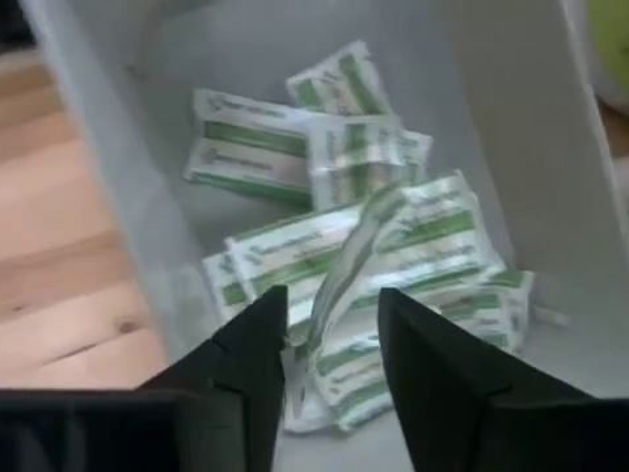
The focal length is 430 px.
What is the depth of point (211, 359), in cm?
6.8
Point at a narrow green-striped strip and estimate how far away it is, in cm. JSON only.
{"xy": [266, 139], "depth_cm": 15.8}
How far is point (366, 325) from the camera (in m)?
0.159
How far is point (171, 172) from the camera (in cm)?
15.8
